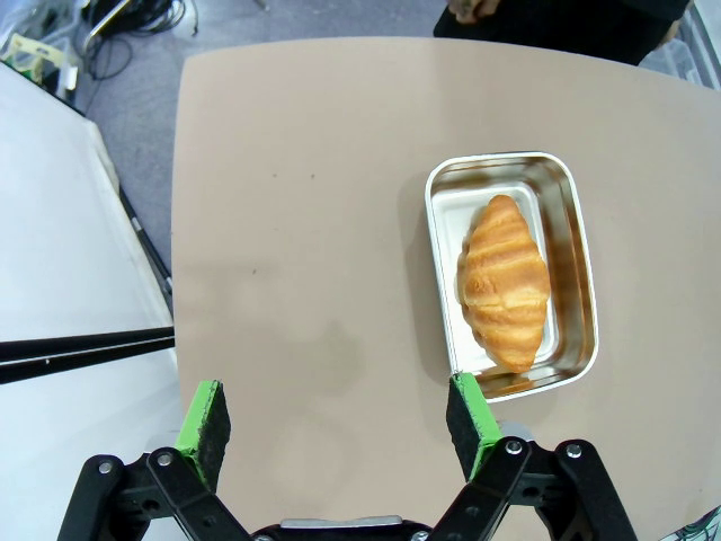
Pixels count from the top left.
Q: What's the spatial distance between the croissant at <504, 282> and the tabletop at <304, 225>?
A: ~6.7 inches
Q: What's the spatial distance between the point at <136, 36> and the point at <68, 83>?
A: ~13.1 inches
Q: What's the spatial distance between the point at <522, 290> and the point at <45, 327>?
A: ~32.2 inches
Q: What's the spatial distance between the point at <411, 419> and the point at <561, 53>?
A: ~15.8 inches
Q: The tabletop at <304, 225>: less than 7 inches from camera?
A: No
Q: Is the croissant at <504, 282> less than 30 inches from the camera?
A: Yes
